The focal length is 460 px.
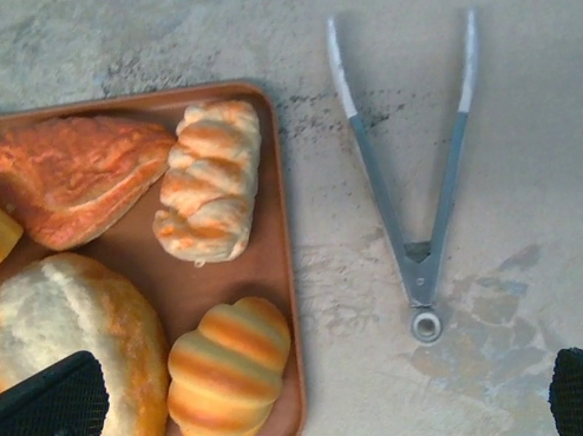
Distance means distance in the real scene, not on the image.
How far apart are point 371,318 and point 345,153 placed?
0.121 meters

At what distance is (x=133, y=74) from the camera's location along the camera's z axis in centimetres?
38.8

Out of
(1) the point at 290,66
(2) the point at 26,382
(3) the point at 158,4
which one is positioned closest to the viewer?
(2) the point at 26,382

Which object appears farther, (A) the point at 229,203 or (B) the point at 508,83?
(B) the point at 508,83

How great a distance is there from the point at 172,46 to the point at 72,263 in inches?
7.85

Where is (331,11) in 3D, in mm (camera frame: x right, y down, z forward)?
(33, -173, 383)

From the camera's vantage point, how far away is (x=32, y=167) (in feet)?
1.033

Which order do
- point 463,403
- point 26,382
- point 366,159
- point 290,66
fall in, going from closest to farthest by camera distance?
point 26,382 → point 463,403 → point 366,159 → point 290,66

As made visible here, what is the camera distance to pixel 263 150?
344mm

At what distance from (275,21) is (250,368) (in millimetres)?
278

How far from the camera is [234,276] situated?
1.050 feet

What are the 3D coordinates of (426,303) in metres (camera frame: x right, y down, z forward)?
(0.084, 0.053, 0.283)

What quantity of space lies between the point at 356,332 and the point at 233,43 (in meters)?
0.253

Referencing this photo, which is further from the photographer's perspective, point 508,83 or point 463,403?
point 508,83

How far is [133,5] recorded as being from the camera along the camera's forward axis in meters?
0.411

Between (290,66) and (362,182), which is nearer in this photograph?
(362,182)

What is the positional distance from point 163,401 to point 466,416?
0.183 metres

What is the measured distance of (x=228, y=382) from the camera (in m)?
0.254

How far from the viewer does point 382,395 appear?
0.287 m

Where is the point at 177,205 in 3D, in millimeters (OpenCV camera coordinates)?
(-72, -8, 299)

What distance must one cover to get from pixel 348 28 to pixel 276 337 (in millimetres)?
252

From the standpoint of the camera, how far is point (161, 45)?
15.51 inches

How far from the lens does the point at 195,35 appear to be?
392mm
